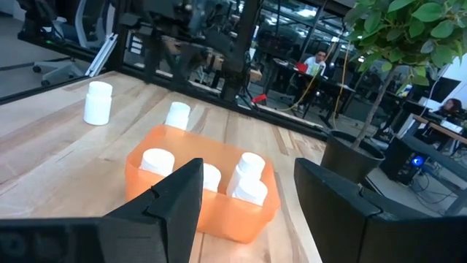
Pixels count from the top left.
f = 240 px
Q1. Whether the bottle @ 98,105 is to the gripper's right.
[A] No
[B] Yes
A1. [A]

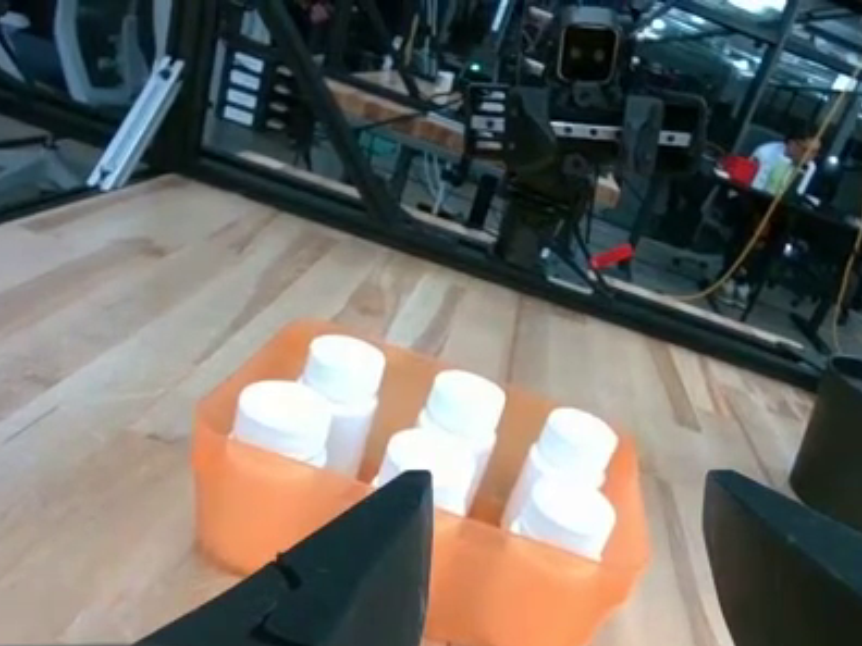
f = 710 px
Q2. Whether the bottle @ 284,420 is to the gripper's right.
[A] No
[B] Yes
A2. [A]

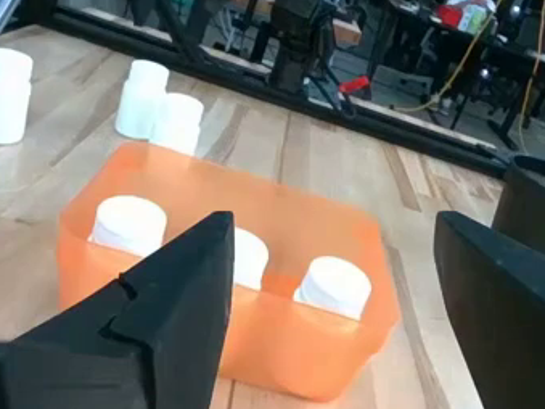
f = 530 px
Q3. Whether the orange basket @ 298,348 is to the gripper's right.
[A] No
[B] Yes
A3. [A]

